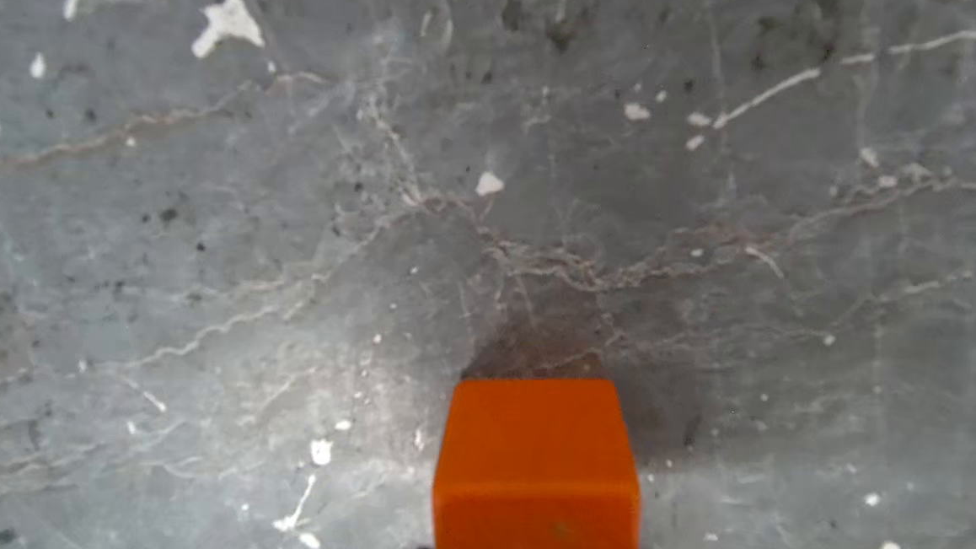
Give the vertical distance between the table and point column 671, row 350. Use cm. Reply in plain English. It's 0.0cm up.
